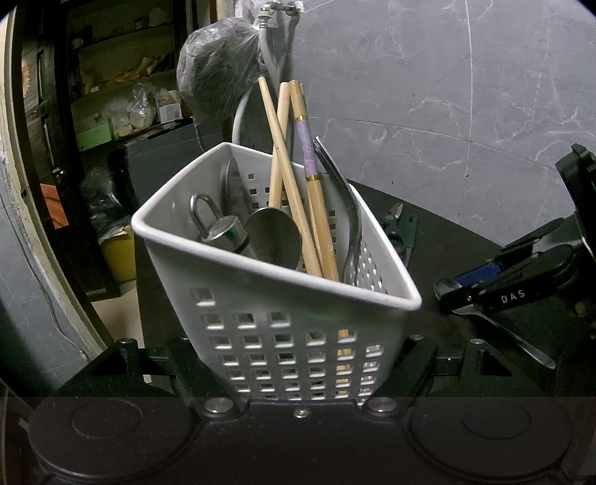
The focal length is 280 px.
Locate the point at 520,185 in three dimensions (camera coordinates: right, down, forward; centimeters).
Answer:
(30.9, -10.1, 29.6)

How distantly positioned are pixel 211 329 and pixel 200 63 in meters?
0.62

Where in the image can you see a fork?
[354,225]

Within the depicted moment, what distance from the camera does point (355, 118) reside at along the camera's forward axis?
537 mm

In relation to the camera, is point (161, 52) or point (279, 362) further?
point (161, 52)

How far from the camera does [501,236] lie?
35.0 centimetres

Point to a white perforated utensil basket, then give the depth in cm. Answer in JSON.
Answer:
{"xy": [283, 310], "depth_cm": 8.1}

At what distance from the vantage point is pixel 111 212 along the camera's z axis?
1363mm

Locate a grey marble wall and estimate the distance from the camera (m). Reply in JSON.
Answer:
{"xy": [428, 82], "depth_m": 0.356}

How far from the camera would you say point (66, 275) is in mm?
682

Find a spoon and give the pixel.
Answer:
(274,235)

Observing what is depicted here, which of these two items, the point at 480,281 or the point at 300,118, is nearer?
the point at 300,118

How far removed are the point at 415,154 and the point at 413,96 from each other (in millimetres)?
106

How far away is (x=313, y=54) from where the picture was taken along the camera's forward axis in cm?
55.5

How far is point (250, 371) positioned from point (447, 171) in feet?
1.45

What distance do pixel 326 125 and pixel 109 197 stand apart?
1.43 m

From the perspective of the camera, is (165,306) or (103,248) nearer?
(165,306)

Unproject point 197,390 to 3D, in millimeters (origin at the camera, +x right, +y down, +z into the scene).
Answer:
(-29, 37, 67)

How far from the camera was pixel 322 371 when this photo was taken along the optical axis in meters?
0.10

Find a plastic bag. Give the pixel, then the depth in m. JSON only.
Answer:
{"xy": [220, 67], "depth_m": 0.504}

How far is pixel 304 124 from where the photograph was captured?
14.5cm

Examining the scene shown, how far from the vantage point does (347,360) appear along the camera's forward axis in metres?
0.09
